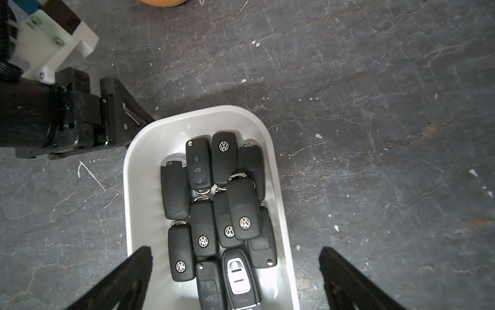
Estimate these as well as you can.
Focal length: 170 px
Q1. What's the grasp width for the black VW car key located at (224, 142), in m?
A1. 0.033 metres

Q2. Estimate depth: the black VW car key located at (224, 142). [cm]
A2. 22.1 centimetres

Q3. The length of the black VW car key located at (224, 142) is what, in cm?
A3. 6.2 centimetres

